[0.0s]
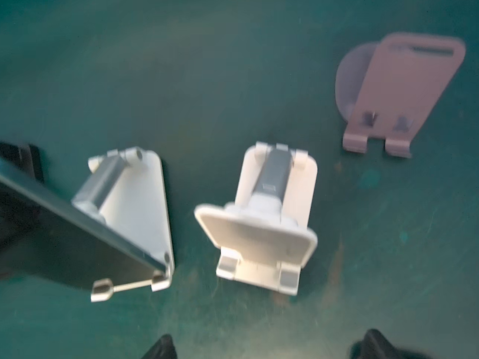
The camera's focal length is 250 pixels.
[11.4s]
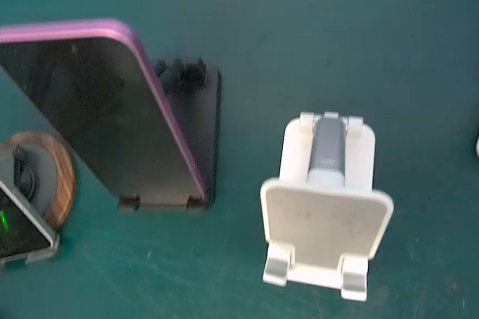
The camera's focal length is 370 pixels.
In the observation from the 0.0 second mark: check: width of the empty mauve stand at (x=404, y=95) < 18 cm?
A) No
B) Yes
B
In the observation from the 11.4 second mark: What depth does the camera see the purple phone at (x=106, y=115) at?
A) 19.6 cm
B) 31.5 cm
A
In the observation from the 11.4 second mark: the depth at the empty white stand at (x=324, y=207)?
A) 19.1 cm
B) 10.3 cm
A
